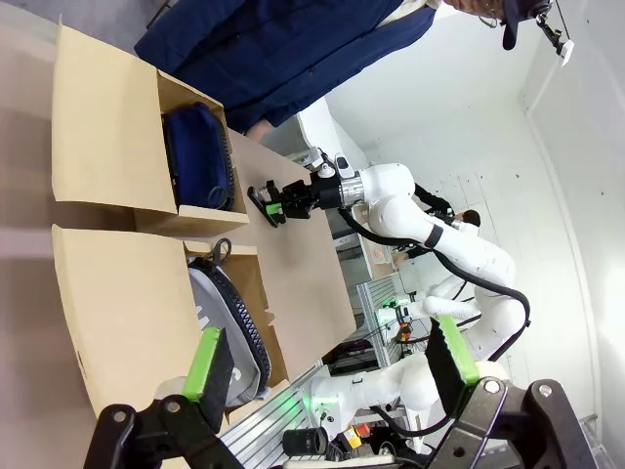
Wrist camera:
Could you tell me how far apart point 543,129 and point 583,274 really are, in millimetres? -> 1491 millimetres
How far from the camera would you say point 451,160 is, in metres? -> 3.34 metres
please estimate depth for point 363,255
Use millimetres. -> 2021 millimetres
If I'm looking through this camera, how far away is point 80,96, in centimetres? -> 31 centimetres
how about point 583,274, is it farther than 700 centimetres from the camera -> No
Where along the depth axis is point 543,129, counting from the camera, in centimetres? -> 294 centimetres
